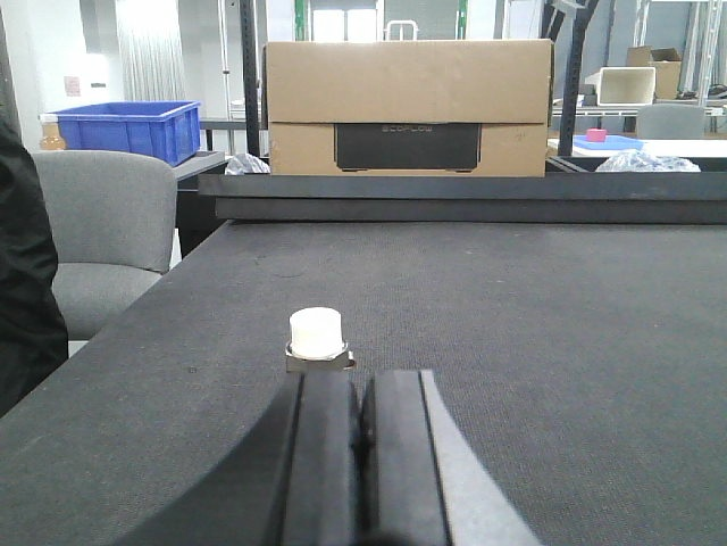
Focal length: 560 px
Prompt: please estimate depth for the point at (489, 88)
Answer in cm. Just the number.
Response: 89.1

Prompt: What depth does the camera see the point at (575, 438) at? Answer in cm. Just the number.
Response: 38.1

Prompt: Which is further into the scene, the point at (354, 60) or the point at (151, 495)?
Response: point at (354, 60)

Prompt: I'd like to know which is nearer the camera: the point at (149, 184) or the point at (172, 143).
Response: point at (149, 184)

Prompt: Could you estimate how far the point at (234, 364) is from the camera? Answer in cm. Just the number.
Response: 48.2

